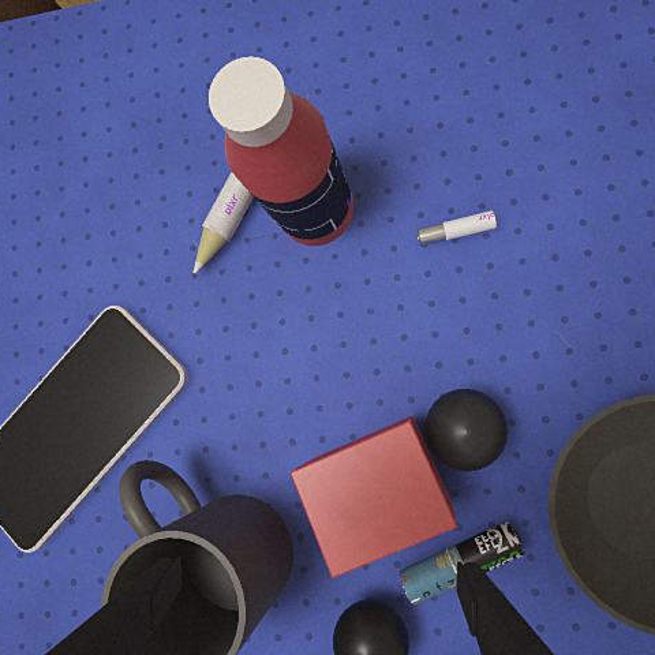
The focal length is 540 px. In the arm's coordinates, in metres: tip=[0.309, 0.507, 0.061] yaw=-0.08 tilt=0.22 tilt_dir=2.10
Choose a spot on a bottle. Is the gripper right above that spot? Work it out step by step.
Bottle: pixel (281, 152)
Going straight down, the gripper lands at: (363, 497)
Gap right in the image ~ -0.028 m
Gap up in the image ~ 0.148 m
Image right, in the arm's axes = (cos(yaw), sin(yaw)) = (cos(-0.08), sin(-0.08)) = (0.997, -0.080)
Image up, in the arm's axes = (-sin(yaw), cos(yaw)) = (0.080, 0.997)
Move = gap right * image right + gap up * image up = -0.028 * (0.997, -0.080) + 0.148 * (0.080, 0.997) = (-0.016, 0.150) m
New position = tip + move = (0.309, 0.507) + (-0.016, 0.150) = (0.293, 0.657) m
Length of the move = sqrt((-0.016)**2 + 0.150**2) = 0.151 m
Lined up (within 0.02 m)? 0.151 >= 0.02, so no
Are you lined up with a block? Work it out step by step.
Block: pixel (374, 497)
Going straight down, the gripper lands at: (363, 497)
Gap right in the image ~ 0.005 m
Gap up in the image ~ 0.000 m
Image right, in the arm's axes = (cos(yaw), sin(yaw)) = (cos(-0.08), sin(-0.08)) = (0.997, -0.080)
Image up, in the arm's axes = (-sin(yaw), cos(yaw)) = (0.080, 0.997)
Move = gap right * image right + gap up * image up = 0.005 * (0.997, -0.080) + 0.000 * (0.080, 0.997) = (0.005, 0.000) m
New position = tip + move = (0.309, 0.507) + (0.005, 0.000) = (0.314, 0.507) m
Length of the move = sqrt(0.005**2 + 0.000**2) = 0.005 m
Lined up (within 0.02 m)? 0.005 < 0.02, so yes
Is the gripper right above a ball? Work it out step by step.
Ball: pixel (466, 430)
Going straight down, the gripper lands at: (363, 497)
Gap right in the image ~ 0.049 m
Gap up in the image ~ 0.032 m
Image right, in the arm's axes = (cos(yaw), sin(yaw)) = (cos(-0.08), sin(-0.08)) = (0.997, -0.080)
Image up, in the arm's axes = (-sin(yaw), cos(yaw)) = (0.080, 0.997)
Move = gap right * image right + gap up * image up = 0.049 * (0.997, -0.080) + 0.032 * (0.080, 0.997) = (0.051, 0.028) m
New position = tip + move = (0.309, 0.507) + (0.051, 0.028) = (0.360, 0.535) m
Length of the move = sqrt(0.051**2 + 0.028**2) = 0.058 m
Lined up (within 0.02 m)? 0.058 >= 0.02, so no
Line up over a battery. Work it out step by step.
Battery: pixel (444, 562)
Going straight down, the gripper lands at: (363, 497)
Gap right in the image ~ 0.038 m
Gap up in the image ~ -0.039 m
Image right, in the arm's axes = (cos(yaw), sin(yaw)) = (cos(-0.08), sin(-0.08)) = (0.997, -0.080)
Image up, in the arm's axes = (-sin(yaw), cos(yaw)) = (0.080, 0.997)
Move = gap right * image right + gap up * image up = 0.038 * (0.997, -0.080) + (-0.039) * (0.080, 0.997) = (0.035, -0.042) m
New position = tip + move = (0.309, 0.507) + (0.035, -0.042) = (0.344, 0.465) m
Length of the move = sqrt(0.035**2 + (-0.042)**2) = 0.055 m
Lined up before moving (within 0.02 m)? 0.055 >= 0.02, so no
